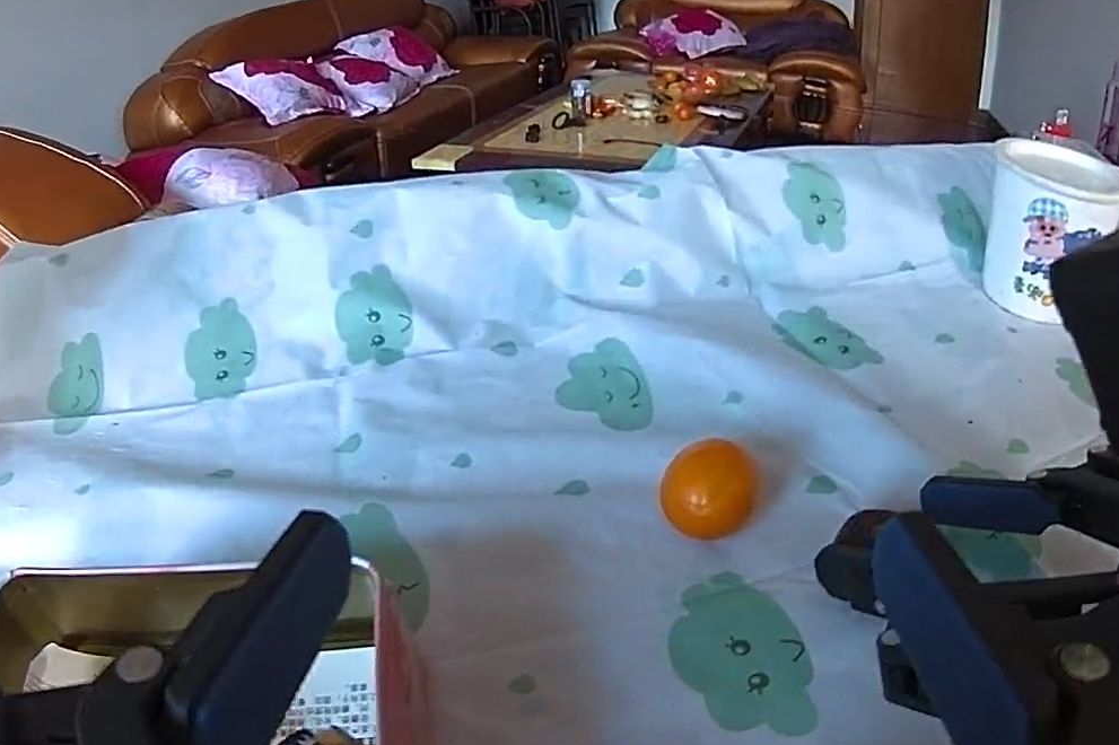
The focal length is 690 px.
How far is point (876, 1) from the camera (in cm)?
370.3
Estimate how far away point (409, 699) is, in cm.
16.4
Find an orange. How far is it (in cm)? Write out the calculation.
Position in the image: (714, 481)
Edge pixels: (709, 439), (709, 540)
Size in pixels = 540 - 439 = 101 px
Real size ~ 3.7 cm
Depth = focal length * real size / size in pixels = 690 * 3.7 / 101 = 25.3 cm
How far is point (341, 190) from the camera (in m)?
0.396
